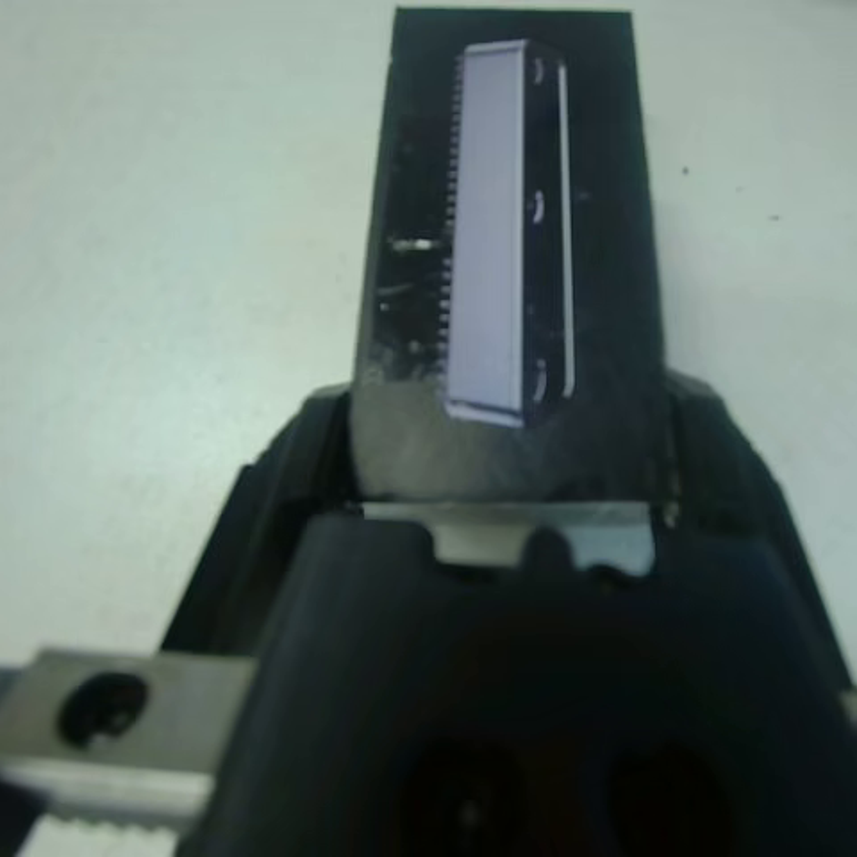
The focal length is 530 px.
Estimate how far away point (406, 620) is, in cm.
5.0
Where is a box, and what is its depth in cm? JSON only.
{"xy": [509, 374], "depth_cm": 9.1}
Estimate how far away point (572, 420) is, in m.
0.089
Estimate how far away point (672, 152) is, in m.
0.166
